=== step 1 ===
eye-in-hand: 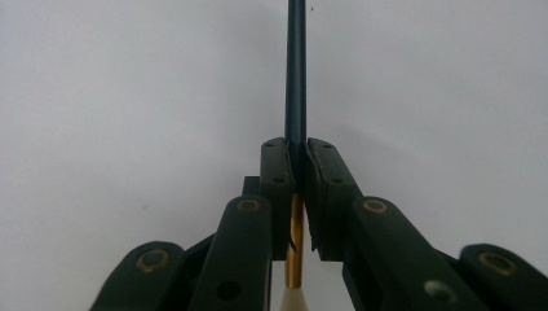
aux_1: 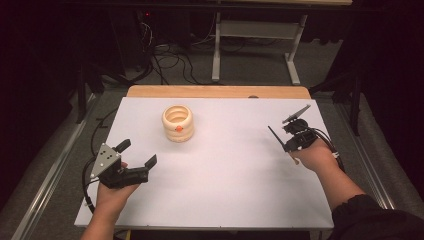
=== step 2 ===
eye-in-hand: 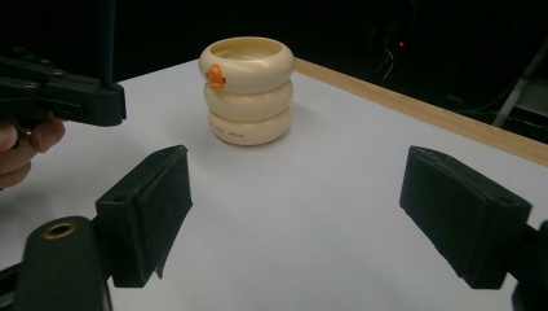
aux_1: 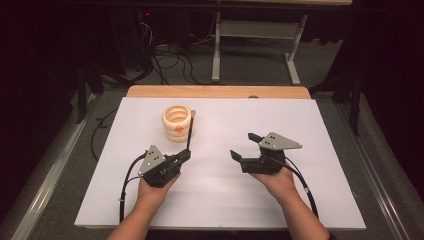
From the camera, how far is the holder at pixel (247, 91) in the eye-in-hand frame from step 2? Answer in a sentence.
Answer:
The holder at pixel (247, 91) in the eye-in-hand frame from step 2 is at a depth of 27.7 cm.
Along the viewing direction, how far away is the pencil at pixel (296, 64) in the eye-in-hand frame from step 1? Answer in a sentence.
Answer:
The pencil at pixel (296, 64) in the eye-in-hand frame from step 1 has a depth from the camera of 9.4 cm.
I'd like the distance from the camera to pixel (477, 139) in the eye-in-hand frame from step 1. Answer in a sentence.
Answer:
The distance from the camera to pixel (477, 139) in the eye-in-hand frame from step 1 comes out to 15.9 cm.
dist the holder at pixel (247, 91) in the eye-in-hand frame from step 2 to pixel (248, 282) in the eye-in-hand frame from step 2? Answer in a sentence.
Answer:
The real-world distance between the holder at pixel (247, 91) in the eye-in-hand frame from step 2 and pixel (248, 282) in the eye-in-hand frame from step 2 is approximately 17.3 cm.
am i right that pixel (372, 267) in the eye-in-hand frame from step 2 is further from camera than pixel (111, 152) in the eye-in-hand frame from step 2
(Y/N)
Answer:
N.
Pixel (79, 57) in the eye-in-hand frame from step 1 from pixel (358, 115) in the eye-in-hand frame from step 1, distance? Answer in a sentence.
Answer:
In the real scene, pixel (79, 57) in the eye-in-hand frame from step 1 and pixel (358, 115) in the eye-in-hand frame from step 1 are separated by 15.4 cm, point to point.
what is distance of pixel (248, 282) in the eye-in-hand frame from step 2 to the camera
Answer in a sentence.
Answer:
Pixel (248, 282) in the eye-in-hand frame from step 2 appears at a camera distance of 19.8 cm.
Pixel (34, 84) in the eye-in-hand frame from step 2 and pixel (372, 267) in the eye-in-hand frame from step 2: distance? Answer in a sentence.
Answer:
In the real scene, pixel (34, 84) in the eye-in-hand frame from step 2 and pixel (372, 267) in the eye-in-hand frame from step 2 are separated by 26.0 cm, point to point.
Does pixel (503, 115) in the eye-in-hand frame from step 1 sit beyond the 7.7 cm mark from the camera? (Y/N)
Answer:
Y.
